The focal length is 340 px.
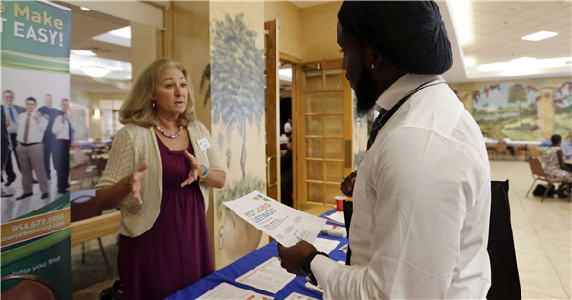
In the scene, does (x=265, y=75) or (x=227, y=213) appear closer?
(x=227, y=213)

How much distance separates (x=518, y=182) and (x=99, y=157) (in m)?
10.1

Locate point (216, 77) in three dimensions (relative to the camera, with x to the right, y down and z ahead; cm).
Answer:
(-60, -62, 294)

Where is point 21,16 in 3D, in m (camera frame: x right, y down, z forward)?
(-1.38, -0.69, 1.77)

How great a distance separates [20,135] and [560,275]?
4856 millimetres

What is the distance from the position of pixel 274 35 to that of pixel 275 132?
108cm

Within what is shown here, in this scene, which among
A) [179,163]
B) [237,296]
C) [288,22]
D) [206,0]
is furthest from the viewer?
[288,22]

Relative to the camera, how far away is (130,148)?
1727mm

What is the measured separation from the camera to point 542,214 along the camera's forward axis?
236 inches

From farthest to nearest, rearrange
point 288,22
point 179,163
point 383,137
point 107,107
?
point 288,22, point 107,107, point 179,163, point 383,137

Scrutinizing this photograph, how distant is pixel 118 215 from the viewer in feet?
10.4

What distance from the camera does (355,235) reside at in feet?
2.62

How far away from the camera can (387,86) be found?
0.79 m

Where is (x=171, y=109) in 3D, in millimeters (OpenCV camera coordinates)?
(-643, -229, 1908)

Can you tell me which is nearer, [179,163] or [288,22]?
[179,163]

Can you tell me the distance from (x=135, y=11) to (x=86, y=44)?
793mm

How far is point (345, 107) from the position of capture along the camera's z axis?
5320 millimetres

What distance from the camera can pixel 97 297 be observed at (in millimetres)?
3092

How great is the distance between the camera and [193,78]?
297cm

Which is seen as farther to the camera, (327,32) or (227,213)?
(327,32)

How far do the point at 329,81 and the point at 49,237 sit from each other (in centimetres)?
439

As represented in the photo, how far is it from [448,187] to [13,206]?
212 cm

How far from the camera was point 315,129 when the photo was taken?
568cm
